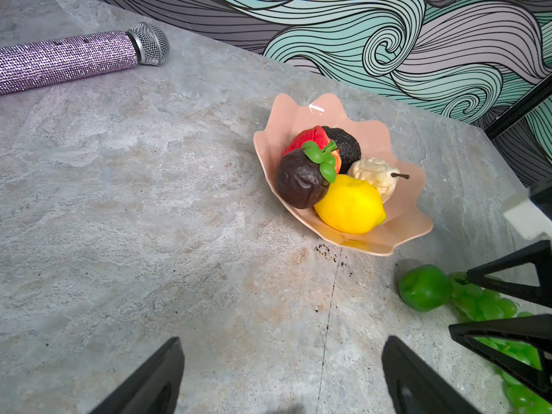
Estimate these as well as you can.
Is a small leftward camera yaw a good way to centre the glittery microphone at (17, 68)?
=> Yes
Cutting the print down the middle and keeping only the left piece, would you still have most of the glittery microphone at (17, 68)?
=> Yes
